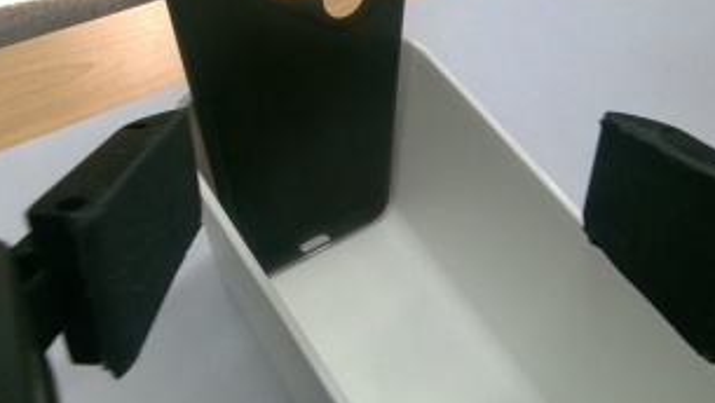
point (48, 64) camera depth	31cm
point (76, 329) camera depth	7cm
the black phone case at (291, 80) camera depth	17cm
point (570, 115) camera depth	31cm
